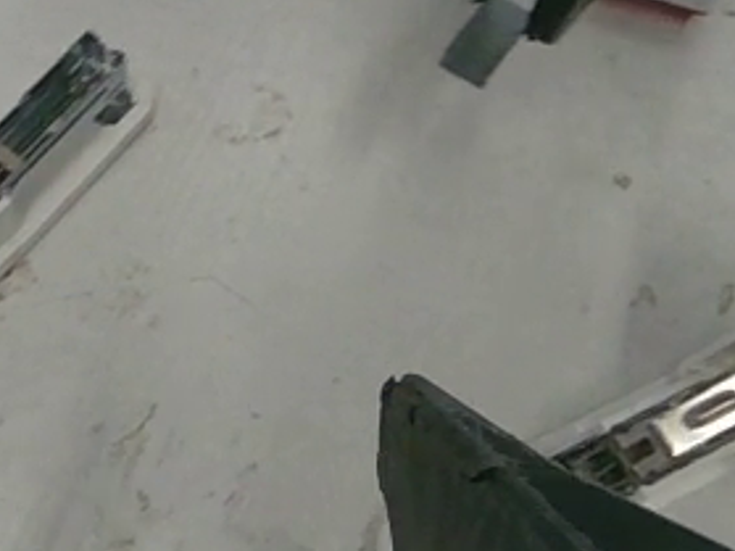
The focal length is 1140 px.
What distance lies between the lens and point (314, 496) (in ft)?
1.012

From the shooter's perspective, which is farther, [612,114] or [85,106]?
[612,114]

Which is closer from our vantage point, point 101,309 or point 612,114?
point 101,309

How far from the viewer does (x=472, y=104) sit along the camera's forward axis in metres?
0.367

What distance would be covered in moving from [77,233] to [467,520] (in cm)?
23.5

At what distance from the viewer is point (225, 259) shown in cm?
33.0

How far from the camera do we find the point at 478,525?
109 millimetres

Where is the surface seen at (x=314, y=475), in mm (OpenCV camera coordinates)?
(-15, 54, 311)

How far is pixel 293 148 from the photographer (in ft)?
1.144

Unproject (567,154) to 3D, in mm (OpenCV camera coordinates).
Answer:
(59, -37, 366)

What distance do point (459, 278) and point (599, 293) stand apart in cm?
4.0

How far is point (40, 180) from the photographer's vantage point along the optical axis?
0.318m

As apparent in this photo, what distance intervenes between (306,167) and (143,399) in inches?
3.45

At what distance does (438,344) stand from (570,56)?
0.360 ft

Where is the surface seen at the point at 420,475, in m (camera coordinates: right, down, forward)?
(0.005, 0.022, 0.131)

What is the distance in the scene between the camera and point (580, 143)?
368mm

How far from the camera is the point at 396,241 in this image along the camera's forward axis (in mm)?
343

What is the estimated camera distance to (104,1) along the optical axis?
356 mm

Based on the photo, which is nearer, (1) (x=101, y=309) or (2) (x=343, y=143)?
(1) (x=101, y=309)

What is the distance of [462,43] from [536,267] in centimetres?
7.9

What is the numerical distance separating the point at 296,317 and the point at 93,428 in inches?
2.58
